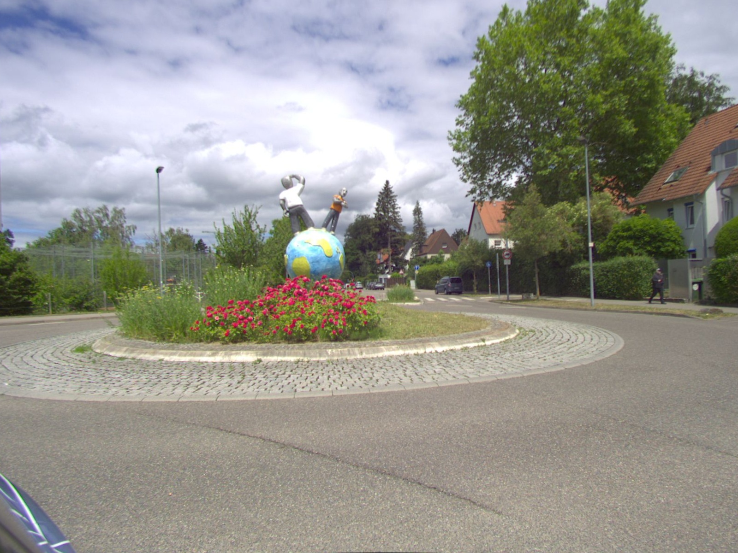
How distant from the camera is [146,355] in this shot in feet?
30.0

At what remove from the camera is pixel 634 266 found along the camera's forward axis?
2457 cm

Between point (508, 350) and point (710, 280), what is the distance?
16614 millimetres

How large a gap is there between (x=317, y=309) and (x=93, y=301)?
69.3 ft

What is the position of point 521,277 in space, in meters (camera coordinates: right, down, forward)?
(12.42, 0.11, 36.90)

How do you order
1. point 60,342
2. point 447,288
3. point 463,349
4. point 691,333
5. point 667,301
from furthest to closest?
point 447,288 > point 667,301 > point 60,342 > point 691,333 > point 463,349

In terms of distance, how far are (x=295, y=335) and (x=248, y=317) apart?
1.16 m

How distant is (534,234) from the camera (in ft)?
88.4

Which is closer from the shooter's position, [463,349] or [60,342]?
[463,349]

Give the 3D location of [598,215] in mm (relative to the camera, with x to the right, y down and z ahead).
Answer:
(14669, -3815, 28899)

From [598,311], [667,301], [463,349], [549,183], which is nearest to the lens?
[463,349]

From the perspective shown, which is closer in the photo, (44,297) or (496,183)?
(44,297)

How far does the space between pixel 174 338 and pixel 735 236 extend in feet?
71.8

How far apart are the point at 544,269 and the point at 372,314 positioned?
2670 cm

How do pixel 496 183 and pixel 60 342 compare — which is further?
pixel 496 183

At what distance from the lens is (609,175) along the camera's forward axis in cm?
3662

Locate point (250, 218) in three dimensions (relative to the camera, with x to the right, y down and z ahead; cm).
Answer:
(-848, -402, 3331)

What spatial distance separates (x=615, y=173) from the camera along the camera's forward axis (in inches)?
1405

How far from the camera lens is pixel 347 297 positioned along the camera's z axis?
1140 centimetres

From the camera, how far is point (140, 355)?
9.21 meters

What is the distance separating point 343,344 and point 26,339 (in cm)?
1103

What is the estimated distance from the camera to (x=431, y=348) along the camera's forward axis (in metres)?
9.12

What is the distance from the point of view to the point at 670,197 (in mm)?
26897
